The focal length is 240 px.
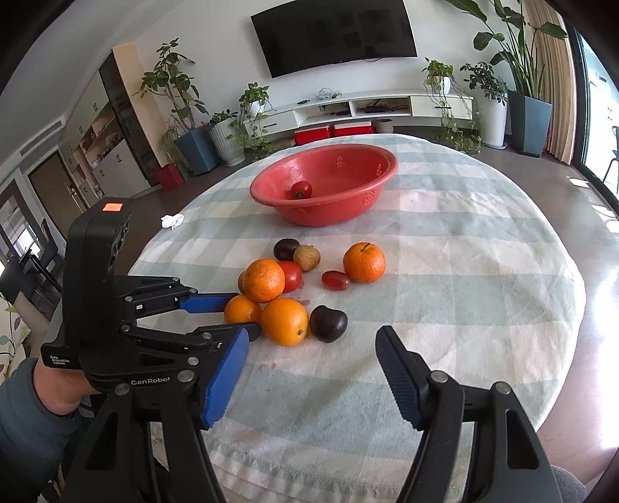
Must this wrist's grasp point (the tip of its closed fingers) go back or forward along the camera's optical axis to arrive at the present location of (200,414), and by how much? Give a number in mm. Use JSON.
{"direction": "back", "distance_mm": 70}

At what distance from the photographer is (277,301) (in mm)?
184

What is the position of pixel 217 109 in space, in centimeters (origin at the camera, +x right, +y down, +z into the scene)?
(-101.0, -172.9, 200.1)

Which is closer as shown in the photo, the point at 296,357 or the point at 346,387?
the point at 346,387

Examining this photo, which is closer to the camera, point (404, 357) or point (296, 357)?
point (404, 357)

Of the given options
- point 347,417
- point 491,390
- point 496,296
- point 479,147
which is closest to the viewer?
point 491,390

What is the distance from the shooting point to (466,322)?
0.523 feet

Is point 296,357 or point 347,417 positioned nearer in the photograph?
point 347,417

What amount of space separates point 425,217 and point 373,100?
6.724ft

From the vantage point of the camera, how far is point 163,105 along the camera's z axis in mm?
2052

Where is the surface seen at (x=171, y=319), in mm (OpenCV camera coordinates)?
(-167, 60, 245)

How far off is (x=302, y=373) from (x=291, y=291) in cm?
8.5

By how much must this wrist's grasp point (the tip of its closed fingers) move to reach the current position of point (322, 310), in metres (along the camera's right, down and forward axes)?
(0.008, -0.004, 0.053)

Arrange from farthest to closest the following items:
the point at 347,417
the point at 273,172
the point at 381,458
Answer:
1. the point at 273,172
2. the point at 347,417
3. the point at 381,458

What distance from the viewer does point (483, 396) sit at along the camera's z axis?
0.063 metres

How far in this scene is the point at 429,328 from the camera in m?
0.167

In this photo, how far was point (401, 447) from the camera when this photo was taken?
0.367 feet

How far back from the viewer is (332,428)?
13.3 centimetres

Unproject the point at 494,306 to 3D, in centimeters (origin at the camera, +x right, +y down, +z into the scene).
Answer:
(16.0, 3.2, 15.8)

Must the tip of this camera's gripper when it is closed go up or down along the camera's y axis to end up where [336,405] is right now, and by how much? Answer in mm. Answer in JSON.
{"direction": "down", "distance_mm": 58}

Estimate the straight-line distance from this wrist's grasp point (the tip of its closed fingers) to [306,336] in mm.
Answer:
68

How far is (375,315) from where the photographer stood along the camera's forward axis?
0.190 meters

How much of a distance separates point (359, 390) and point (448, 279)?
12.7 centimetres

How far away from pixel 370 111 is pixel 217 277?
81.07 inches

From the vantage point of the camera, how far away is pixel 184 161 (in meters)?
2.423

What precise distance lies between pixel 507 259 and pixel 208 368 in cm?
26.6

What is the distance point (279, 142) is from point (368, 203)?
7.415 ft
